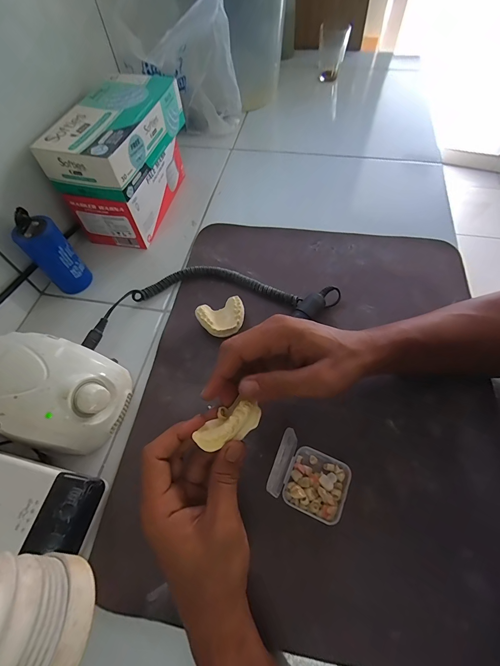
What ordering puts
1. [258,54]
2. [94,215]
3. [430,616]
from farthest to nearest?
1. [258,54]
2. [94,215]
3. [430,616]

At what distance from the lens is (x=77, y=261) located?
0.42 meters

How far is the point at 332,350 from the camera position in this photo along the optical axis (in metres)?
0.26

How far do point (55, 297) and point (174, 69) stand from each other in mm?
443

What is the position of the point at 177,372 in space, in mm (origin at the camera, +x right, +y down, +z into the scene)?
(-89, 49, 374)

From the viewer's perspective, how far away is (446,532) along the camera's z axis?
0.930 ft

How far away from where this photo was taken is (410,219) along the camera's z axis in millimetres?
726

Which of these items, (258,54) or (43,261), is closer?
(43,261)

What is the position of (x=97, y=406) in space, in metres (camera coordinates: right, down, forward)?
(-0.150, 0.072, 0.300)

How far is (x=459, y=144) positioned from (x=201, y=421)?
2061mm

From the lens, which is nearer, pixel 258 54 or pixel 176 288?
pixel 176 288

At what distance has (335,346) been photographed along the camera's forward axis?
25.9 centimetres

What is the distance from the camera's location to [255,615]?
0.25m

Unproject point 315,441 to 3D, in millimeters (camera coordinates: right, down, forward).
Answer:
(72, 119, 334)

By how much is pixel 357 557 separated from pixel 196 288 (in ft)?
1.17

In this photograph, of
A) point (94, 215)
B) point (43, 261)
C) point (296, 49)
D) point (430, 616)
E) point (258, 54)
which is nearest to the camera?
point (430, 616)

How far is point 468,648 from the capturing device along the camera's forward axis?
24.4 cm

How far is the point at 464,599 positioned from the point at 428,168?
63.8cm

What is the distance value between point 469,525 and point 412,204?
0.63 meters

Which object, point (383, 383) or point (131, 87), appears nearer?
point (383, 383)

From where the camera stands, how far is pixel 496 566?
0.27 m

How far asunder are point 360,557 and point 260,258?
37.2 cm

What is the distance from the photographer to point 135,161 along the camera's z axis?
40.5cm
